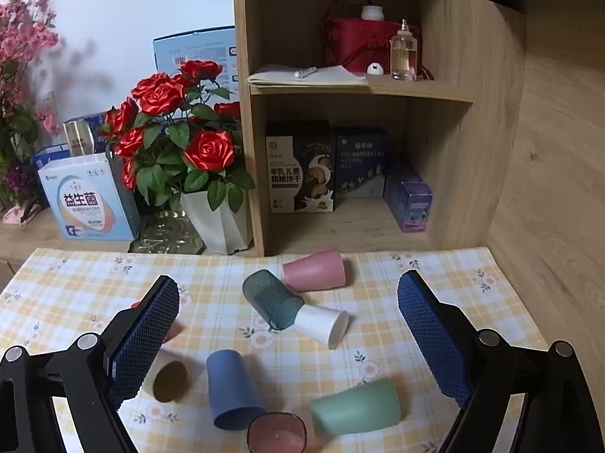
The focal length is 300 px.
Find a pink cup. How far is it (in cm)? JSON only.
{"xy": [318, 272], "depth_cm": 51.1}
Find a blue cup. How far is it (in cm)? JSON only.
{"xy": [235, 400], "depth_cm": 29.0}
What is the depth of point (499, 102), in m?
0.446
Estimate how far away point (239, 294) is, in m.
0.534
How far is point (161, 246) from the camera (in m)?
0.705
